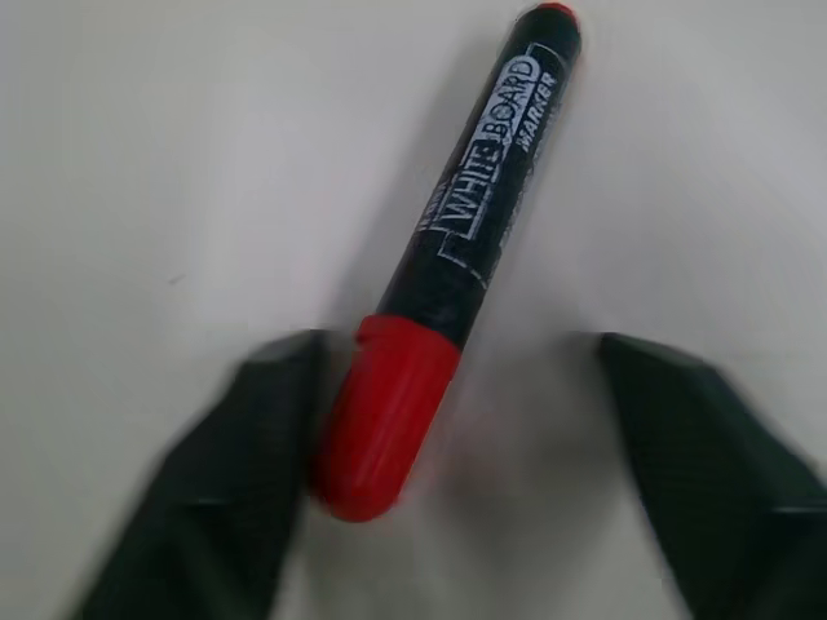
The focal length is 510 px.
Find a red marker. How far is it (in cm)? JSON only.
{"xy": [411, 342], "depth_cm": 8.5}
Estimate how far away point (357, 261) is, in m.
0.11
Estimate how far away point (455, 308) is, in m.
0.09
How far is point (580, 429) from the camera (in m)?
0.10
